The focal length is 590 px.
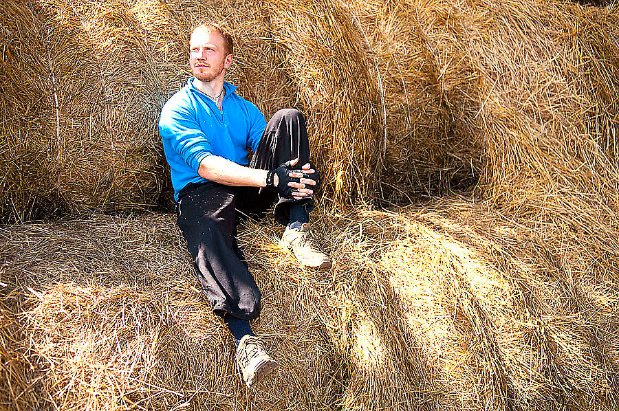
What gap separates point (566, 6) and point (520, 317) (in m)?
1.39

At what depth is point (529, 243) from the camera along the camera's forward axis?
2.08 m

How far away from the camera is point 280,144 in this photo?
6.31ft

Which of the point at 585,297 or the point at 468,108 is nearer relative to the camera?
the point at 585,297

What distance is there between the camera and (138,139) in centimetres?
200

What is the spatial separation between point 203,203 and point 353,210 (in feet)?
1.95

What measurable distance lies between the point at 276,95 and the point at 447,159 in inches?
30.2

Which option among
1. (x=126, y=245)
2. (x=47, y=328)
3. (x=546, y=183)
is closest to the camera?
(x=47, y=328)

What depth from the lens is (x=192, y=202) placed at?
188 cm

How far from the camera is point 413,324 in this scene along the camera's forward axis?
6.04 feet

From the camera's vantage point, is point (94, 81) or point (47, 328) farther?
point (94, 81)

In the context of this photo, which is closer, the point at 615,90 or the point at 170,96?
the point at 170,96

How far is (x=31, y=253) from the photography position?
1.74 m

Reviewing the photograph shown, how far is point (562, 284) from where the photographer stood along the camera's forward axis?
1.97 metres

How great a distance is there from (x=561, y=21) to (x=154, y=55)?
5.34 ft

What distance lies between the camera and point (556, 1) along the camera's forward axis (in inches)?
97.5

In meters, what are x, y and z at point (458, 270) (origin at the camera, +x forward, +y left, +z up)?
(1.94, -0.49, -0.21)

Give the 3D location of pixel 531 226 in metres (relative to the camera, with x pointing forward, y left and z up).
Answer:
(2.18, -0.82, -0.08)

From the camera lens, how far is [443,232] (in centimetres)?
209

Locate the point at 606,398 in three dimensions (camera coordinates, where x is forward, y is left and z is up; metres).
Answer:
(1.83, -0.92, -0.60)

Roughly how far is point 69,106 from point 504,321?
156 centimetres

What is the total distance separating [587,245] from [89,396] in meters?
1.69

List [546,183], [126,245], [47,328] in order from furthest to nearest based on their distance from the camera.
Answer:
1. [546,183]
2. [126,245]
3. [47,328]
